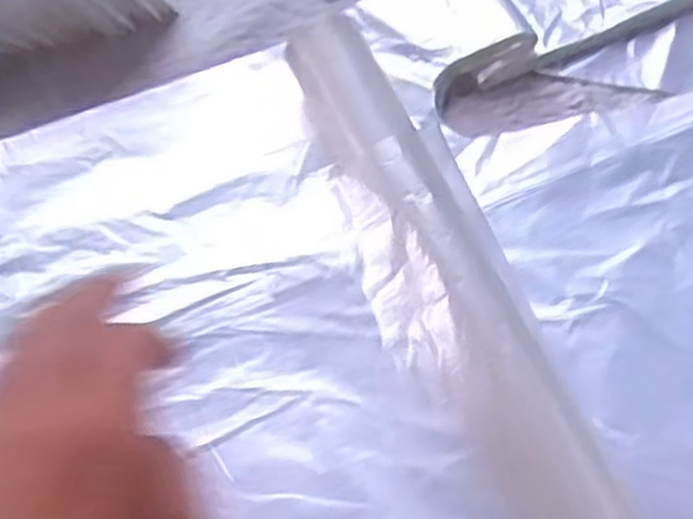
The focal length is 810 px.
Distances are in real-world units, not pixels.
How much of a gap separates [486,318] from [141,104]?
0.706ft

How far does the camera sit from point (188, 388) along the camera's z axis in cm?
36.3

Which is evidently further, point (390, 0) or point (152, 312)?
point (390, 0)

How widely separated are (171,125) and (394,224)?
13.8 centimetres

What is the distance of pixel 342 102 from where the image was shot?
39.8cm

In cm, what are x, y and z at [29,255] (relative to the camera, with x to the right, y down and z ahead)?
(-15.0, 0.0, 39.7)

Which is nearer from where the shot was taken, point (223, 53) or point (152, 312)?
point (152, 312)

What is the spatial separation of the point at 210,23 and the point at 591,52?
8.05 inches

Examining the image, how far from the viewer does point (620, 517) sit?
0.306 m

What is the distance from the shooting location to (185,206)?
410mm

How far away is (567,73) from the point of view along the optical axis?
1.454 ft

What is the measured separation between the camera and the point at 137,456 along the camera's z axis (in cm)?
24.6

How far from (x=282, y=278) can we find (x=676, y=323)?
184 millimetres

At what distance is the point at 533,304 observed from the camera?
371 millimetres

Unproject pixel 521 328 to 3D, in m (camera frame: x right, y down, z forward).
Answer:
(0.074, 0.030, 0.339)

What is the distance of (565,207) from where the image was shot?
0.400 m

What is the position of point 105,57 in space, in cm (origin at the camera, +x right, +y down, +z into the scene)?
(-12.9, -10.5, 46.4)

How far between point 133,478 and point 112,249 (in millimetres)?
180

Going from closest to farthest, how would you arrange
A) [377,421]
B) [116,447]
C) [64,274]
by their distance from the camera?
[116,447] → [377,421] → [64,274]

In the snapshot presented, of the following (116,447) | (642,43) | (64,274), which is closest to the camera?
(116,447)

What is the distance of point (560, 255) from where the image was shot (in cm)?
38.8

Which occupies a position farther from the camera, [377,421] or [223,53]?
[223,53]

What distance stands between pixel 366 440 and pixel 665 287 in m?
0.158
